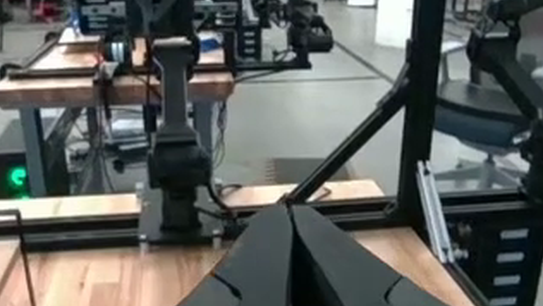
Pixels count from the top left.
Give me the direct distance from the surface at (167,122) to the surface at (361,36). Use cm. 475.1 centimetres
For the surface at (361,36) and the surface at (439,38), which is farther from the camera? The surface at (361,36)
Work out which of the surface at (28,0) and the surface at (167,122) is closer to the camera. The surface at (167,122)
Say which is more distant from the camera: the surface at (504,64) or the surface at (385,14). The surface at (385,14)
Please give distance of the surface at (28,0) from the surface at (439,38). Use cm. 520.8 centimetres
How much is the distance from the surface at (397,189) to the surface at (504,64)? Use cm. 26.0 centimetres
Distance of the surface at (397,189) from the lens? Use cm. 89.0 centimetres
